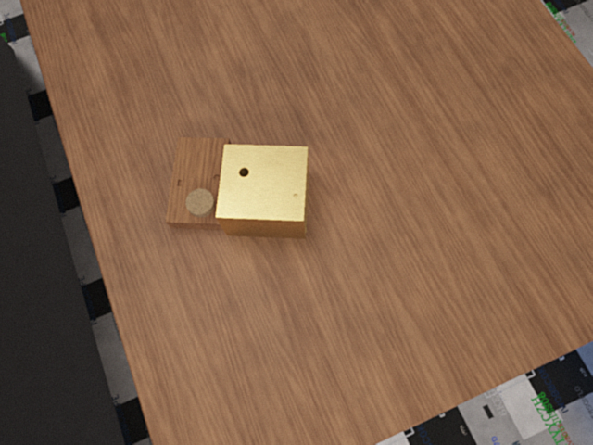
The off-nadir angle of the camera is 19 deg.
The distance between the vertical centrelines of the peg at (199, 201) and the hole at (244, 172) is 6.4 cm.
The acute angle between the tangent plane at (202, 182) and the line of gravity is 90 deg.
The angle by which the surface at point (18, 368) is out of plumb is 0 deg.
